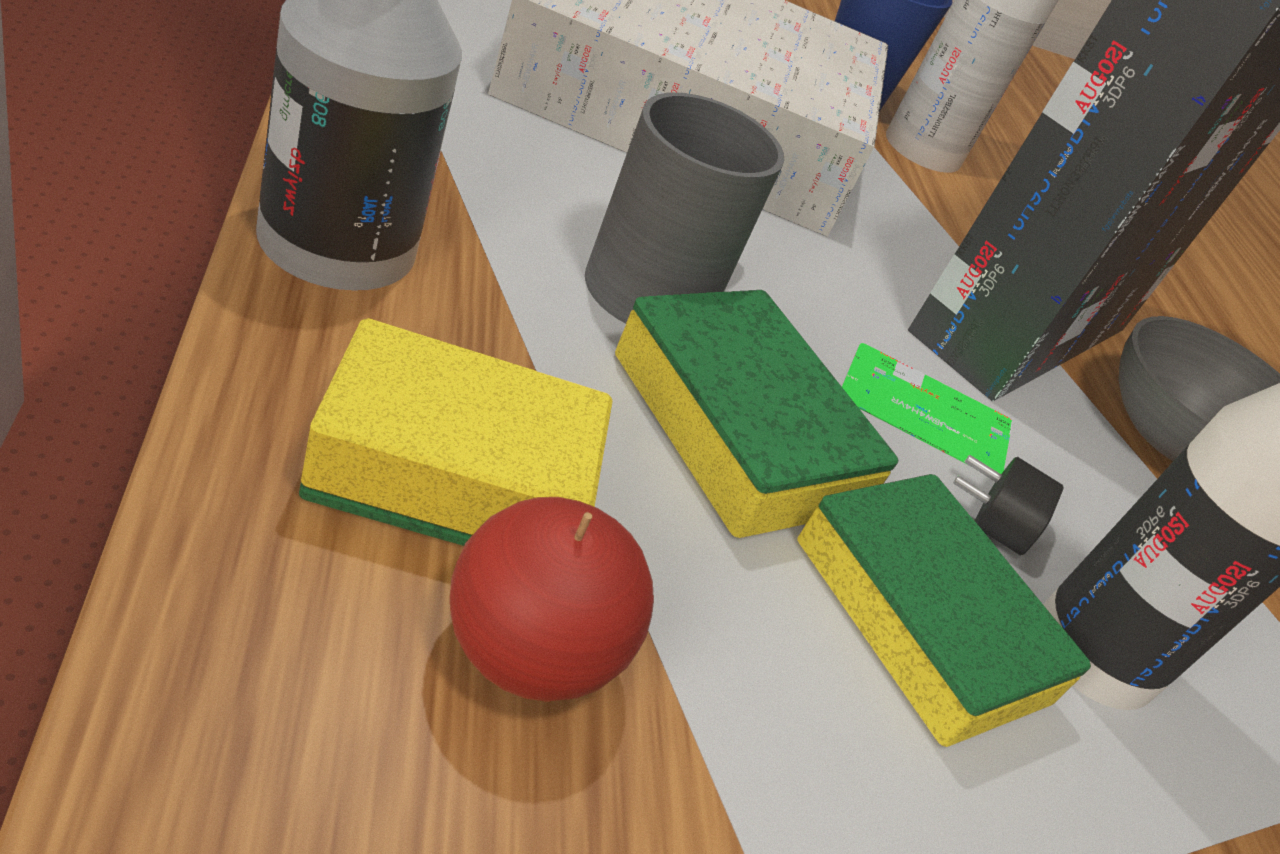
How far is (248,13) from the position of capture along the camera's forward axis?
6.727 ft

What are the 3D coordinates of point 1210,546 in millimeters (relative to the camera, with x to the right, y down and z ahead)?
(197, 41, 385)

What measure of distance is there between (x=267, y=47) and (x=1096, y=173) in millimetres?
1812

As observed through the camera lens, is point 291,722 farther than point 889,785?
No

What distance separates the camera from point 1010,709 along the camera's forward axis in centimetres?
39.8

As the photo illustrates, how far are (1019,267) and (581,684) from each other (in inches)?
12.86

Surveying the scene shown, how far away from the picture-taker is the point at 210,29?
196.7cm

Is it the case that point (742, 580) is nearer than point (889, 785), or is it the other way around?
point (889, 785)

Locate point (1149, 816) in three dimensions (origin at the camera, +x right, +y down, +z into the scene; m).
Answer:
(0.185, 0.142, 0.404)

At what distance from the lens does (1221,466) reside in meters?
0.378

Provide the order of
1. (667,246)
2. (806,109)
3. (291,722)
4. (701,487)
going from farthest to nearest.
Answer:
(806,109)
(667,246)
(701,487)
(291,722)

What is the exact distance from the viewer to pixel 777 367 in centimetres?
47.2

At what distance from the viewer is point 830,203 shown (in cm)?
62.6

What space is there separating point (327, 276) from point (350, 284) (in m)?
0.010

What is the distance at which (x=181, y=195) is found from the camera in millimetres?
1613

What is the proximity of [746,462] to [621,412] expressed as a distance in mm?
71

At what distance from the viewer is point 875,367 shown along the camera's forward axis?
557 millimetres
